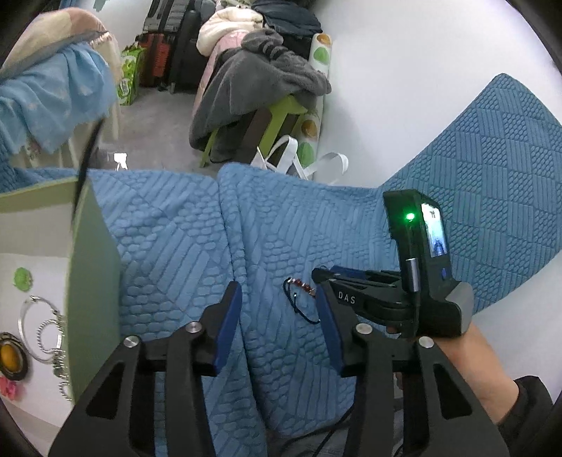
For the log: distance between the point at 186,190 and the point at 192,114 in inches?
Roughly 43.0 inches
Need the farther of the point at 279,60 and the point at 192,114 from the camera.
The point at 192,114
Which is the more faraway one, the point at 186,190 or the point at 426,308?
The point at 186,190
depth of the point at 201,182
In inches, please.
Roughly 10.3 inches
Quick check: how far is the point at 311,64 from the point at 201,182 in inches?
Roughly 32.8 inches
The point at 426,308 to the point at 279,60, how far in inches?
Roughly 27.0 inches
